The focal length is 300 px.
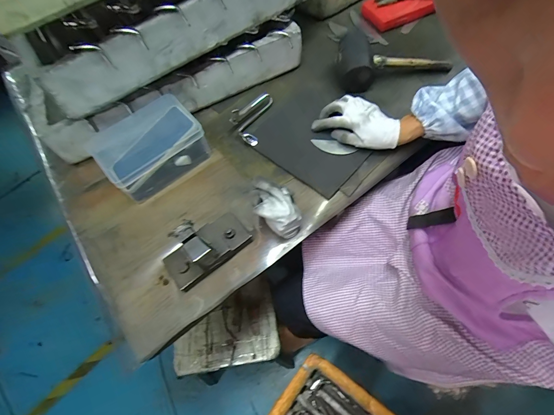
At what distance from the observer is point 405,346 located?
0.473m

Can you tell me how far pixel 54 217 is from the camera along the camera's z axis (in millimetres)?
1385

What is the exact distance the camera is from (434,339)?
1.457ft

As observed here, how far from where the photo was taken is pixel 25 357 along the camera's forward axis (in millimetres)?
1200

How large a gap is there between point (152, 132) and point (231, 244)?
0.289 m

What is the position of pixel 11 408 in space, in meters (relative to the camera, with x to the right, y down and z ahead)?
(-0.997, 0.755, 1.115)

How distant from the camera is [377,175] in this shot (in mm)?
535

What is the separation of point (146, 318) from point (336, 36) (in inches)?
31.04

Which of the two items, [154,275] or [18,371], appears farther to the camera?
[18,371]

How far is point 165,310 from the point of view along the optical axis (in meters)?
0.439

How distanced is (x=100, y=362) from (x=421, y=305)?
125.6 centimetres

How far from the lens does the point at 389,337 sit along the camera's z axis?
19.11 inches

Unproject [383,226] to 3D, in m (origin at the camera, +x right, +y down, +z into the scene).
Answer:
(0.201, 0.035, 0.559)

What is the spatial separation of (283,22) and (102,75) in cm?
36.9

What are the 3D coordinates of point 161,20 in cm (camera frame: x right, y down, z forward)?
(-17.8, -28.7, 45.6)

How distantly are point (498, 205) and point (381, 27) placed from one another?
2.127 feet

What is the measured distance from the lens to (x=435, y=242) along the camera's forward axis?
1.522ft

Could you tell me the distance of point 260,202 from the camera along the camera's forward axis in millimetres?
446

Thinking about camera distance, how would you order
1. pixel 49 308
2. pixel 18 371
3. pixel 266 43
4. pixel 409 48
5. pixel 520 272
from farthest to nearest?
pixel 49 308, pixel 18 371, pixel 409 48, pixel 266 43, pixel 520 272

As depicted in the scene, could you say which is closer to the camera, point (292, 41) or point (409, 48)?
point (292, 41)

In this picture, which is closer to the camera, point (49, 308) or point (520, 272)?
point (520, 272)

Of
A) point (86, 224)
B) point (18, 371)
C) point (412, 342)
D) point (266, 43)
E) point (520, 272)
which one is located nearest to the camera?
point (520, 272)

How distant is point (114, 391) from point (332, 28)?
4.762ft
